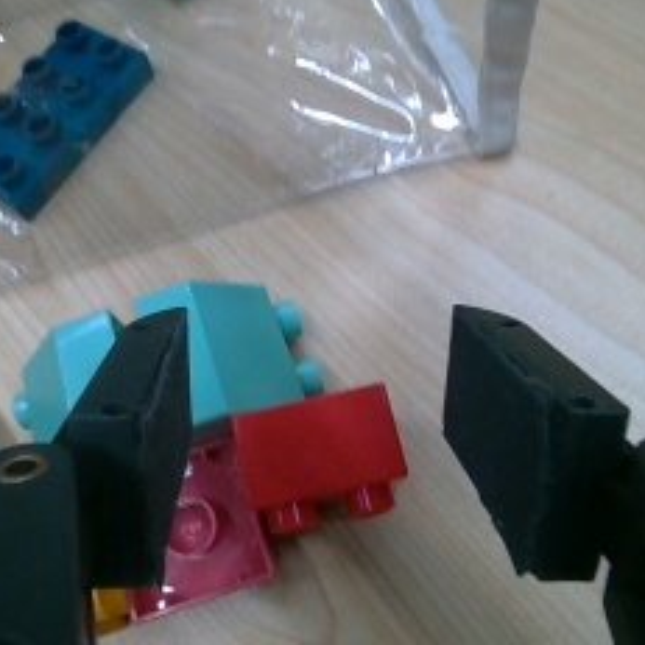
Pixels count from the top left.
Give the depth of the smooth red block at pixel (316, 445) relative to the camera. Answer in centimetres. ~11.8 centimetres.
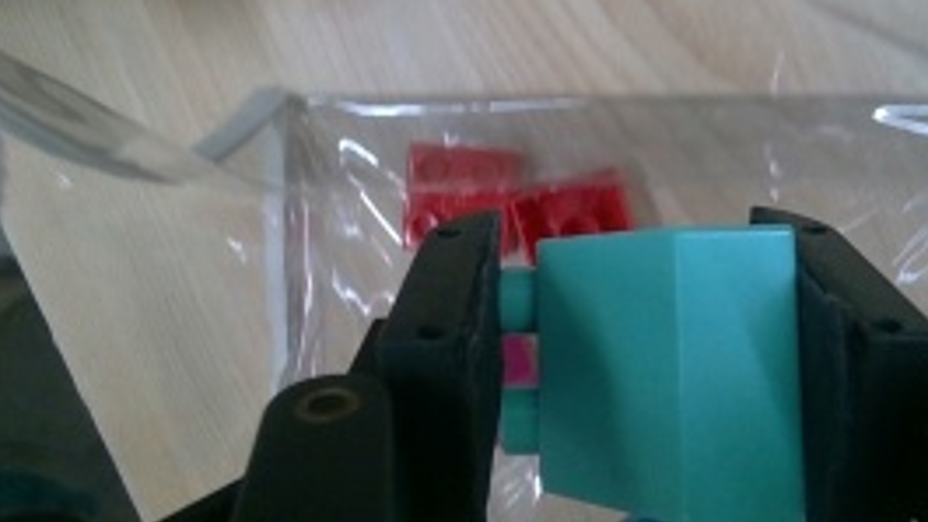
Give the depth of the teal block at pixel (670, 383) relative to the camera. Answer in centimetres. ~8.6 centimetres.
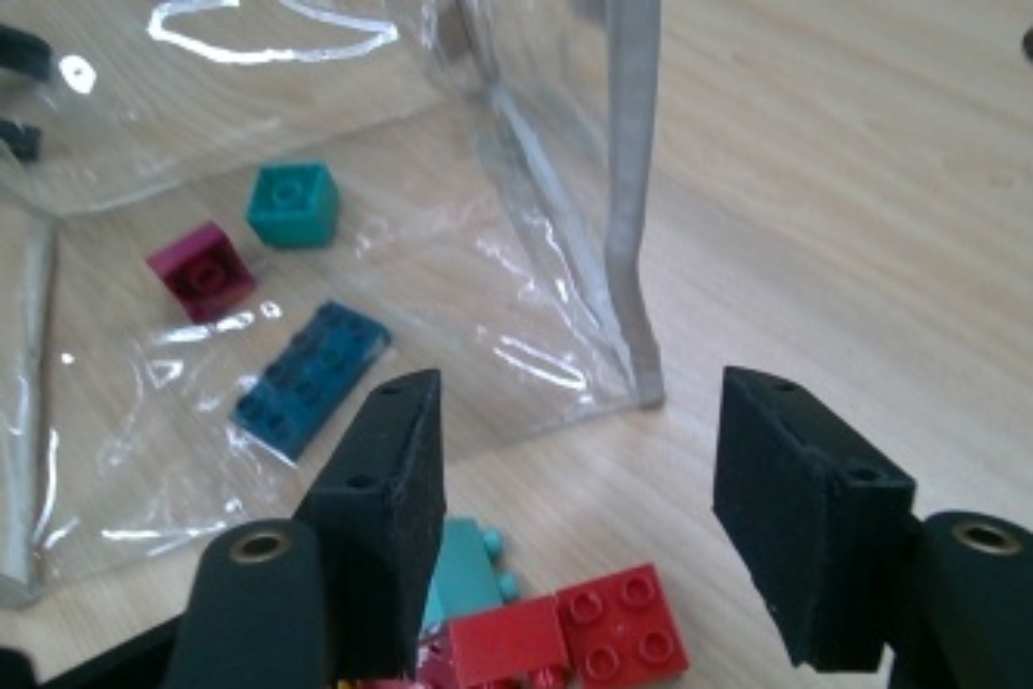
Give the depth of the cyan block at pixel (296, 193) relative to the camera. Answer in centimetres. ~29.8 centimetres.
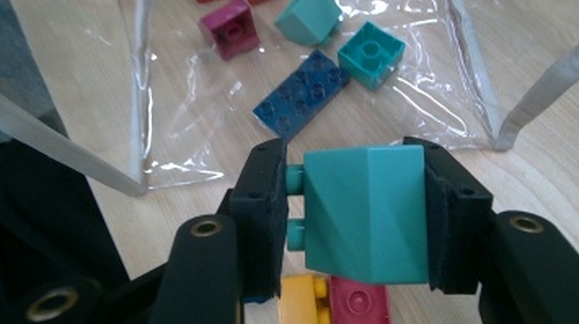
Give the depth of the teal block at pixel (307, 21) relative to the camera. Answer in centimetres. ~23.7 centimetres.
